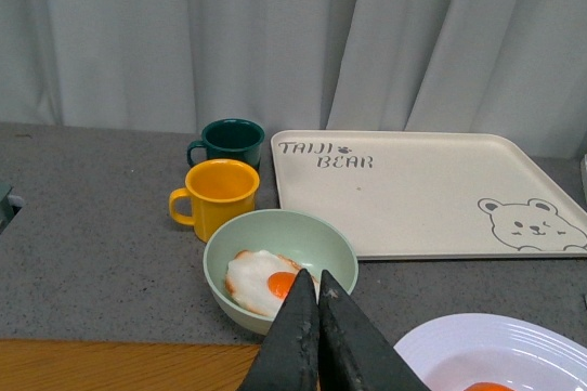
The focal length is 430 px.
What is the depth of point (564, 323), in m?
0.41
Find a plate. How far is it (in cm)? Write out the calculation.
Pixel: (406, 194)
Edges: (279, 194), (571, 198)
Size in pixels = √((571 − 279)² + (198 − 194)²) = 292 px
Physical size ≈ 38.5 cm
Distance = focal length × physical size / size in pixels = 430 × 38.5 / 292 = 56.7 cm
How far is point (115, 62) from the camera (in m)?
0.61
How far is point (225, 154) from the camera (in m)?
0.50
